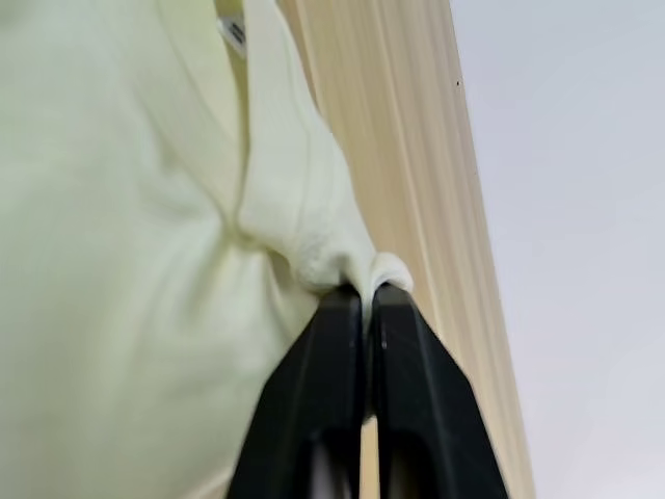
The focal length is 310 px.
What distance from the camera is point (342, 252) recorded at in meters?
0.085

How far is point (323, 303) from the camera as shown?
0.247 ft

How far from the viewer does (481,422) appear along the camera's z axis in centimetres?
5.6

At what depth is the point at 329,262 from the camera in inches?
3.34

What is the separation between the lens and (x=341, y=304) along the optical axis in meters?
0.074

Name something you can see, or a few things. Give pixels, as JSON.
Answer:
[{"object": "fabric", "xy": [125, 260]}]
